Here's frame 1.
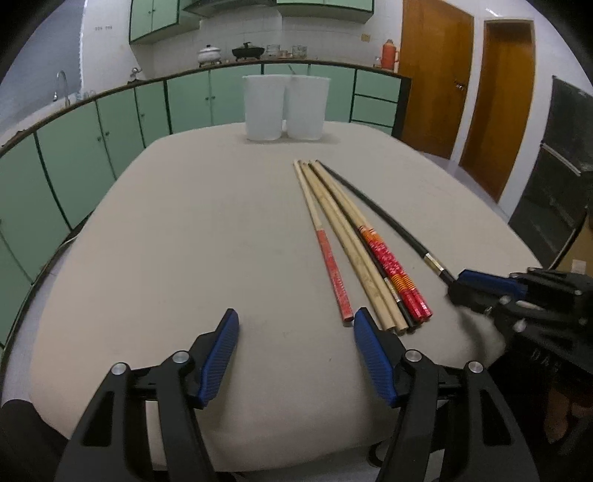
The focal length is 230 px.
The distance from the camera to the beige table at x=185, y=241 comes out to 0.173 metres.
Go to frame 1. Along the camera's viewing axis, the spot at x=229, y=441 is 0.076 metres out.
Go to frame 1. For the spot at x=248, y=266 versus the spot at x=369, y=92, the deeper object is the spot at x=369, y=92.
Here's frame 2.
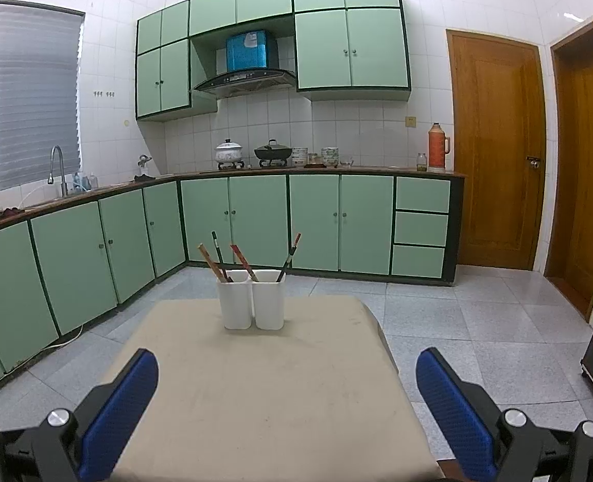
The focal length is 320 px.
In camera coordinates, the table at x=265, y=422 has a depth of 0.431 metres.
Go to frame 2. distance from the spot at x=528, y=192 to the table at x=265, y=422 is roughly 2.762 metres
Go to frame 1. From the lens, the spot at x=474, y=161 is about 1.930 metres away.
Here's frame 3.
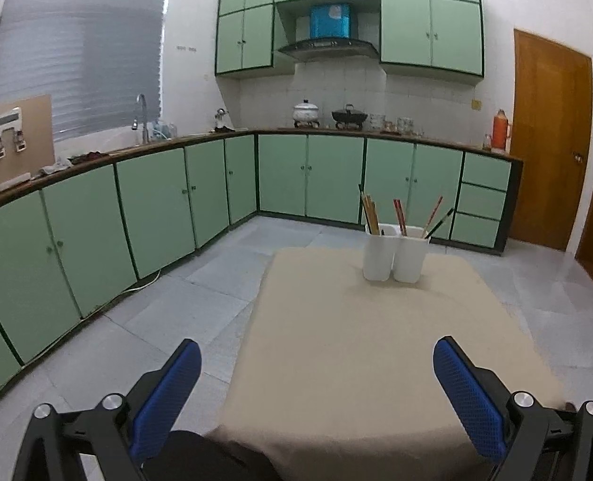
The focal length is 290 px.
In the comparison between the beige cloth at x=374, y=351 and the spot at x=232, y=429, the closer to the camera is the spot at x=232, y=429.
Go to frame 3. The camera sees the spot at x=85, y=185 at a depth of 1.097 metres.
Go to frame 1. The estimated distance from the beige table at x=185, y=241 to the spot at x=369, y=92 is 1.894 metres.
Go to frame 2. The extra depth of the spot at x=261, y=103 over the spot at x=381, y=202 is 0.581 metres.
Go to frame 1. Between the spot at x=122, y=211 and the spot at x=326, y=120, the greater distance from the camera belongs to the spot at x=326, y=120.
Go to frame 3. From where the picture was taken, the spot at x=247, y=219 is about 2.577 metres away.
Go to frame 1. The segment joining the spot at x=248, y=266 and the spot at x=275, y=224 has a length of 0.050 metres.
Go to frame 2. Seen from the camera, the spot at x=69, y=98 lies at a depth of 1.787 metres.
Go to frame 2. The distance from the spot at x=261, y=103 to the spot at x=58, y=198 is 1.857 metres.
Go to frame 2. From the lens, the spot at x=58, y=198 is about 1.813 metres away.
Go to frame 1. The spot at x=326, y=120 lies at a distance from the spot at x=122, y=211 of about 1.827 metres.
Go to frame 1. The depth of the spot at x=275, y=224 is 0.191 metres.
